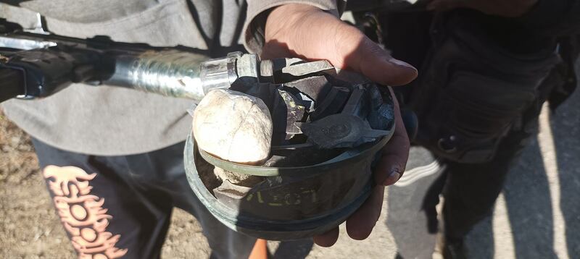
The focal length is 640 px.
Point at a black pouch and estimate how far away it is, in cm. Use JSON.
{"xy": [473, 92], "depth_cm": 67.0}
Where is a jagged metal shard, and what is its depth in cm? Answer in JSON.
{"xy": [341, 132], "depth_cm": 43.6}
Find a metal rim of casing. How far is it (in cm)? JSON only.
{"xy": [299, 170], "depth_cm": 41.0}
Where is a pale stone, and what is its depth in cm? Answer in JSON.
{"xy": [233, 126], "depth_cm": 42.9}
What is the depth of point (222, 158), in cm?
42.5
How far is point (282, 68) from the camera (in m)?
0.498
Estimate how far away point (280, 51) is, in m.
0.601
